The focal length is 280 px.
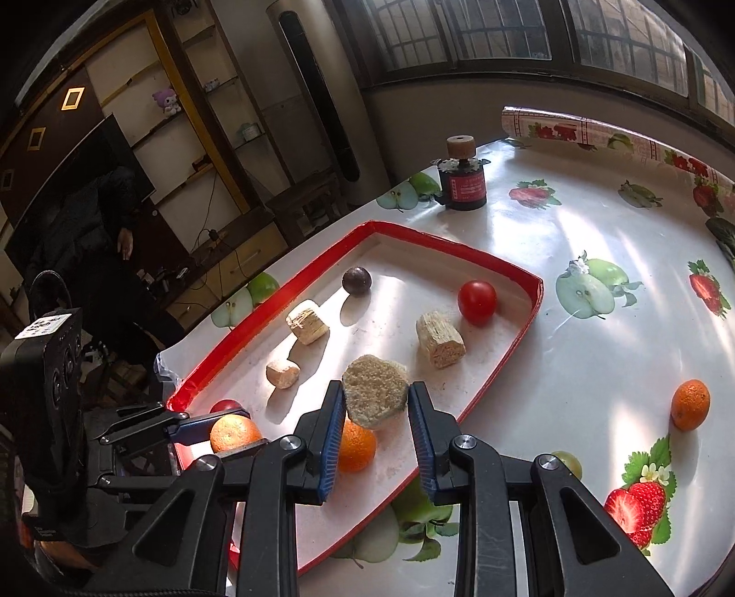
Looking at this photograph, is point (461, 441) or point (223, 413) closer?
point (461, 441)

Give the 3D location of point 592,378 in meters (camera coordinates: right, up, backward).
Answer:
(0.156, -0.044, -0.156)

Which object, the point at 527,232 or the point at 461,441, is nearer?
the point at 461,441

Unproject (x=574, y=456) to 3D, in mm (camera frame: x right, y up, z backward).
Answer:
(126, -88, -129)

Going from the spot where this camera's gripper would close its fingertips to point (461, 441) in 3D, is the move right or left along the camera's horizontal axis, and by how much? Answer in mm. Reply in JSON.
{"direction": "right", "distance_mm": 25}

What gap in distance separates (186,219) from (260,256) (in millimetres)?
695

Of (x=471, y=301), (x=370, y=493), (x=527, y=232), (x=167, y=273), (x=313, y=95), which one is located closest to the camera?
(x=370, y=493)

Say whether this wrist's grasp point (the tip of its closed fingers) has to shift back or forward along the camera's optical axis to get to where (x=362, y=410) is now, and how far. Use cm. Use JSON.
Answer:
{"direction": "back", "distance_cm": 2.2}

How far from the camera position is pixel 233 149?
1466 millimetres

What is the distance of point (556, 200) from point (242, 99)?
1.95 m

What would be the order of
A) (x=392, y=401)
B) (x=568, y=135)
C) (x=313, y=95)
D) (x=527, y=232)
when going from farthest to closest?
(x=313, y=95), (x=568, y=135), (x=527, y=232), (x=392, y=401)

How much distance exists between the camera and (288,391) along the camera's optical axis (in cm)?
22.4

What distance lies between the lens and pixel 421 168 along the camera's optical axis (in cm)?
176.3

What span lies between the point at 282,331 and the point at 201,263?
5.483 ft

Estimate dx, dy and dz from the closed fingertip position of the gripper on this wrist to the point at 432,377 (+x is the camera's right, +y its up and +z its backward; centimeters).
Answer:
(4.1, -0.7, -6.9)

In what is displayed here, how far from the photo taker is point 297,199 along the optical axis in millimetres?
1396

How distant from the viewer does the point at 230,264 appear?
1537 millimetres

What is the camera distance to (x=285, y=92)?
137.7cm

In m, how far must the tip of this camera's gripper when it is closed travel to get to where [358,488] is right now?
0.08

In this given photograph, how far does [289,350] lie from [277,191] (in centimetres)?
192.9

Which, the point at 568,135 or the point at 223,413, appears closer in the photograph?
the point at 223,413

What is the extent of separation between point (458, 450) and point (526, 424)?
0.379ft

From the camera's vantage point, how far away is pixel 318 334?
245mm

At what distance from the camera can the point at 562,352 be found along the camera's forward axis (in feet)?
0.58

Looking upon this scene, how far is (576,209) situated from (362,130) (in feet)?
5.83

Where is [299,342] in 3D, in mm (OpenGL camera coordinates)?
(-70, -24, -256)

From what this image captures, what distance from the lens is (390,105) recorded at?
1507mm
